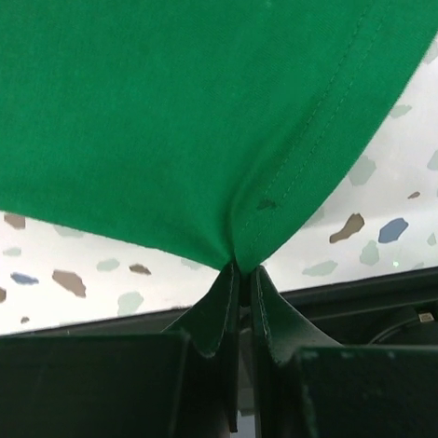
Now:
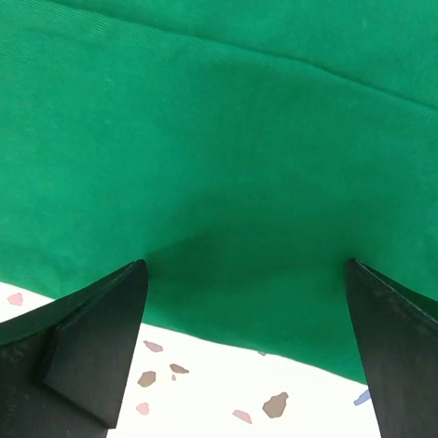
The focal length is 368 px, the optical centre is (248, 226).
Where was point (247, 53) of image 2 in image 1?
out of view
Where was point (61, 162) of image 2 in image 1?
out of view
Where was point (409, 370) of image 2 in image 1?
on the gripper
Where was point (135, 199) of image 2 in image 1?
out of view
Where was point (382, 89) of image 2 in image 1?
out of view
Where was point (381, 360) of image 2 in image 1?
on the gripper
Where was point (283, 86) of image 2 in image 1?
out of view
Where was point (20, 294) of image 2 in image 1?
out of view
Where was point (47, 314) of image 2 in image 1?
on the gripper
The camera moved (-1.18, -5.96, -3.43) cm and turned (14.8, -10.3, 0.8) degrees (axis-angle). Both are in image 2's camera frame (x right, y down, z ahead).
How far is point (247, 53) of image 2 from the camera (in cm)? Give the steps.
Match in image 1: out of view, so can't triangulate
Depth ≈ 12.0 cm
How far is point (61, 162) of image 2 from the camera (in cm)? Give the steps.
Match in image 1: out of view, so can't triangulate
Depth ≈ 14.0 cm
